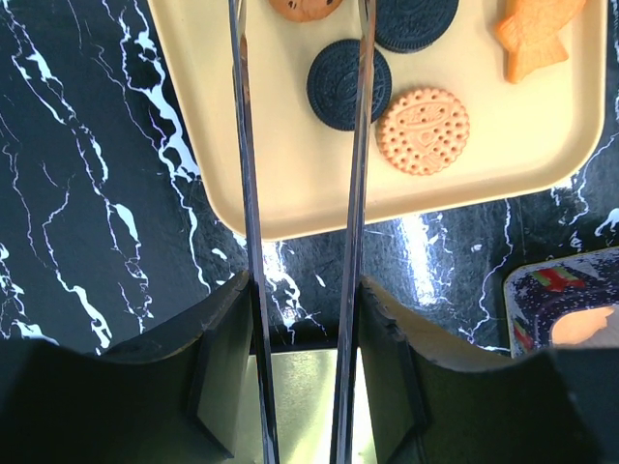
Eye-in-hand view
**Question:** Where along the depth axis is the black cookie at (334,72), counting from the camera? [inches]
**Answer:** About 7.7 in.

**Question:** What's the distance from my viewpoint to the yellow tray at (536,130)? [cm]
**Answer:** I'd estimate 21.0 cm.

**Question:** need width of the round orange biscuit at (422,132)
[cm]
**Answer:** Looks like 4.7 cm.

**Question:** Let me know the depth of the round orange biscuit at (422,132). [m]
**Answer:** 0.204 m, roughly.

